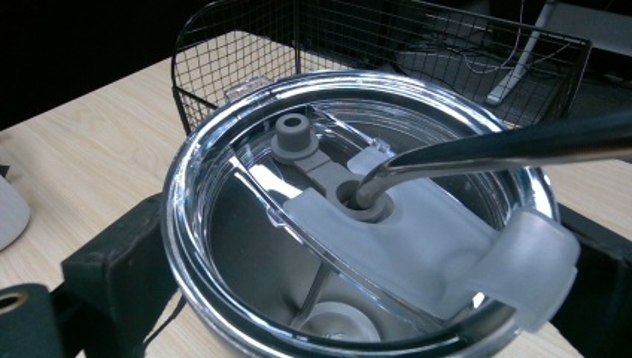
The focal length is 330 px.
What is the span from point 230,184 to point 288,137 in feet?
0.066

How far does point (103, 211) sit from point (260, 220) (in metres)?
0.338

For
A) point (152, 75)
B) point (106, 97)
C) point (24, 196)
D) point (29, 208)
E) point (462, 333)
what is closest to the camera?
point (462, 333)

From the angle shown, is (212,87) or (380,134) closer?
(380,134)

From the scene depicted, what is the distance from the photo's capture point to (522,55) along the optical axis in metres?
1.666

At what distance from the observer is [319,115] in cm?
10.7

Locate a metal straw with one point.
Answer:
(492, 146)

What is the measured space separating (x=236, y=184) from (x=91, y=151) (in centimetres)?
42.1

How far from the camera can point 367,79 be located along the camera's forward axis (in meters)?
0.101

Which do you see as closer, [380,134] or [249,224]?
[249,224]

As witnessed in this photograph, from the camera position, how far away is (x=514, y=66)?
1747 mm

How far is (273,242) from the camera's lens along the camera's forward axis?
0.082 m

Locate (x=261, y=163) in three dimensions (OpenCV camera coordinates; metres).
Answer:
(-0.015, -0.004, 0.092)

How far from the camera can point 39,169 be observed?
0.390 meters

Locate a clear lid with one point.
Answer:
(358, 202)

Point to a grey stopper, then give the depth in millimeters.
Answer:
(292,134), 87 millimeters

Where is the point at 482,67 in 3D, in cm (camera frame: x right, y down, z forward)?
(93.7, -62.3, 181.1)

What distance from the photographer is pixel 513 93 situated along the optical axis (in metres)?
1.642

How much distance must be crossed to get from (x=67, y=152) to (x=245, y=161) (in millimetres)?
435

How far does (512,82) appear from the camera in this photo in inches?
65.70
